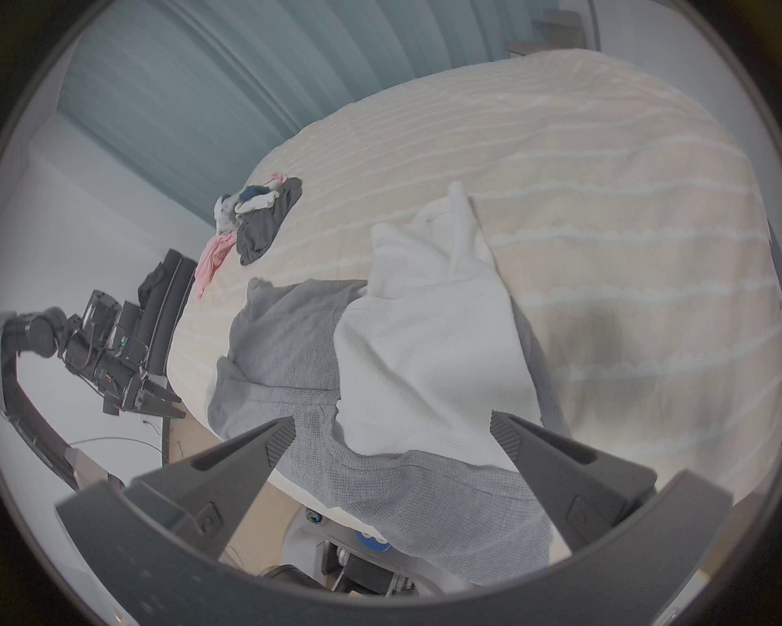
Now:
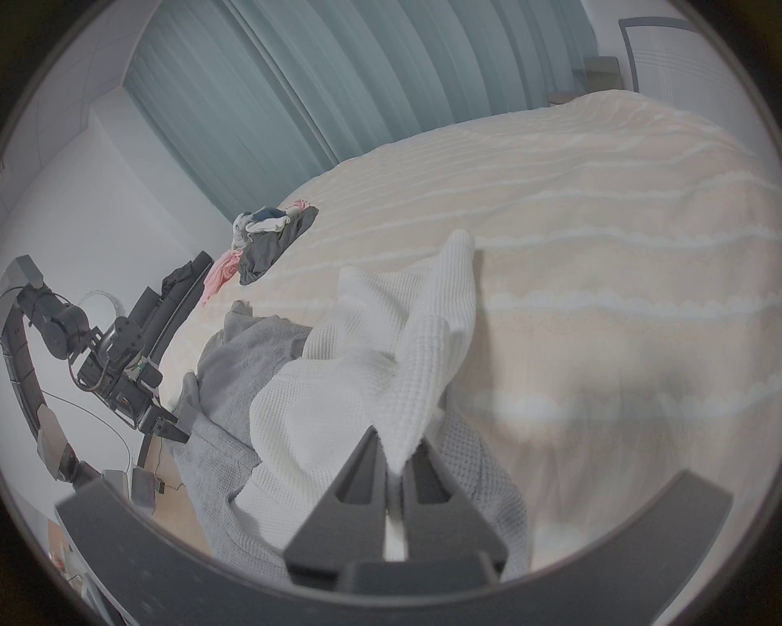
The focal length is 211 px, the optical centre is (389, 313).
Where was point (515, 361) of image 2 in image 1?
[515, 274]
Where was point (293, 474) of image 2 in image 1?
[393, 376]
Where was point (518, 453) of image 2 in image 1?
[529, 326]
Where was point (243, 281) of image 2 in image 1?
[246, 261]
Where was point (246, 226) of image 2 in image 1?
[234, 208]
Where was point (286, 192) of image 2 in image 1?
[248, 167]
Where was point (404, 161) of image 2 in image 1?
[378, 122]
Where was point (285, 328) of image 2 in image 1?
[328, 285]
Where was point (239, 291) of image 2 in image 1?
[242, 272]
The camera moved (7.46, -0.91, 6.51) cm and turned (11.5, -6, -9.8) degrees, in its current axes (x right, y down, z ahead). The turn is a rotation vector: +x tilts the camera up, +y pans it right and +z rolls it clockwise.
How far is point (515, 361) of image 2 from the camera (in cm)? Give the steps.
In image 1: (515, 274)
Lens distortion: too large to triangulate
Estimated depth ~ 13.1 cm
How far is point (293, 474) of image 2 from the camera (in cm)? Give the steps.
In image 1: (393, 376)
Lens distortion: too large to triangulate
Estimated depth ~ 11.2 cm
